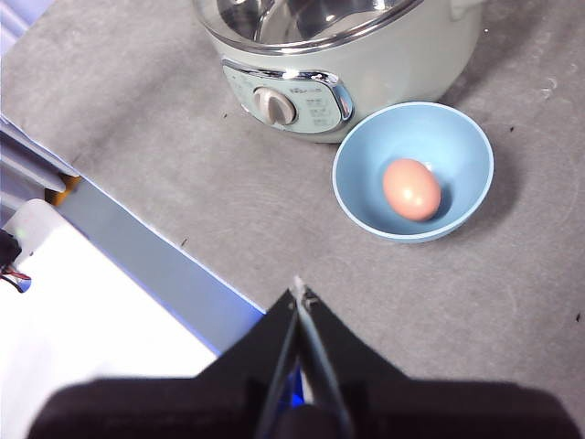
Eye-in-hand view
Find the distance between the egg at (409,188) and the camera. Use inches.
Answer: ~12.9 inches
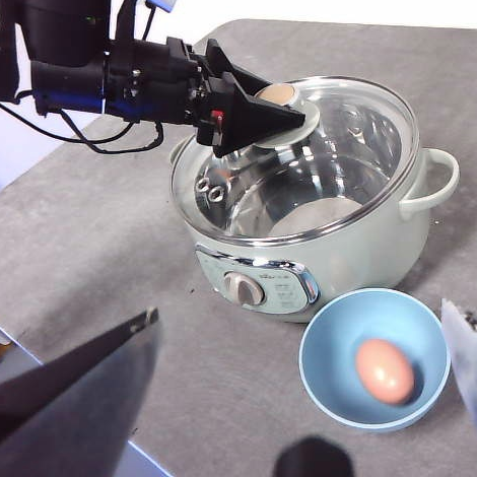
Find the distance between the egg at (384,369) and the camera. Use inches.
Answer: ~14.5 inches
